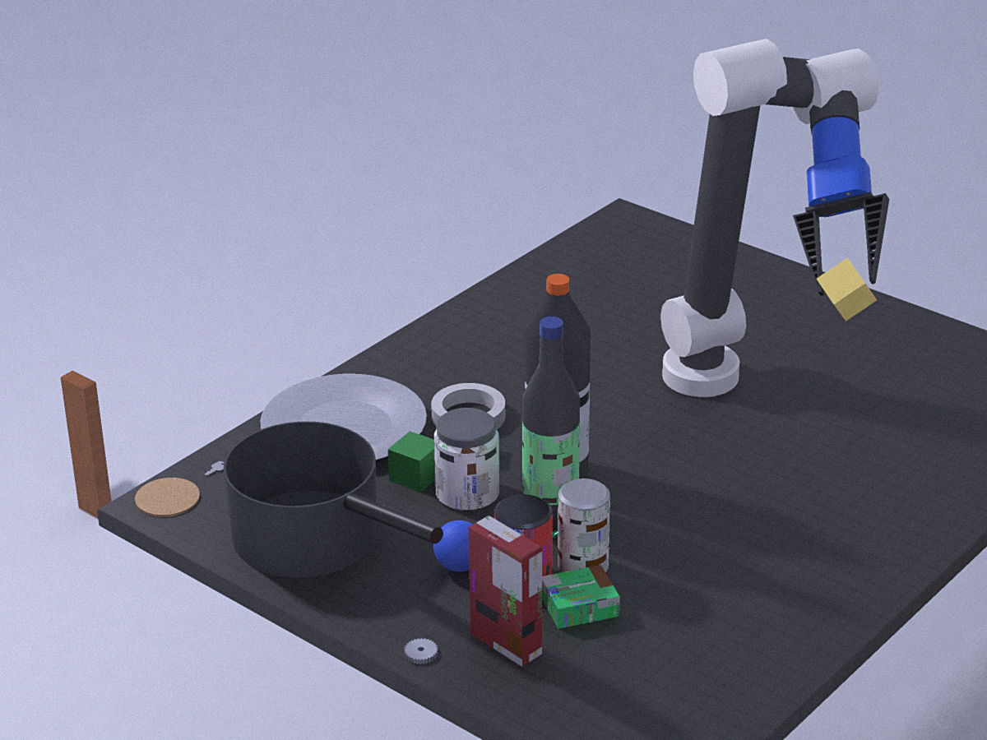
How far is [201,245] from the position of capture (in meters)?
5.455

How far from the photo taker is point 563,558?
9.053 feet

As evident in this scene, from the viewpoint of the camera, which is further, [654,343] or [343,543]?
[654,343]

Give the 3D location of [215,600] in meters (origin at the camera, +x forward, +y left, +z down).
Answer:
(4.209, 0.549, 0.456)

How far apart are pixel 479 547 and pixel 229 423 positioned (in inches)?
88.06

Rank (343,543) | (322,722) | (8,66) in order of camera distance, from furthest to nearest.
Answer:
1. (8,66)
2. (322,722)
3. (343,543)

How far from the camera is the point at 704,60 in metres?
2.844

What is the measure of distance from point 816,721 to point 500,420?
1151mm

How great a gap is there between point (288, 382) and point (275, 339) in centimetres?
20.0

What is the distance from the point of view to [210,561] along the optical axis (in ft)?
9.225

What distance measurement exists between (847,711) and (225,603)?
4.022ft

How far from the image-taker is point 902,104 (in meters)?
6.125

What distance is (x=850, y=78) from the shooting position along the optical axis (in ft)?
9.416

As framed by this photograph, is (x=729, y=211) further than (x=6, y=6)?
No

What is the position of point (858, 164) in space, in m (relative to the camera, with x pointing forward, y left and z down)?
(2.807, -0.481, -0.272)

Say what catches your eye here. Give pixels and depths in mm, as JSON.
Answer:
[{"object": "can", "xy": [583, 525], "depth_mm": 2714}, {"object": "ball", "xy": [454, 546], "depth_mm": 2745}]

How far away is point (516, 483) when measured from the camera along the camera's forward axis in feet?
9.699

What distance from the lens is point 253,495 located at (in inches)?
114.22
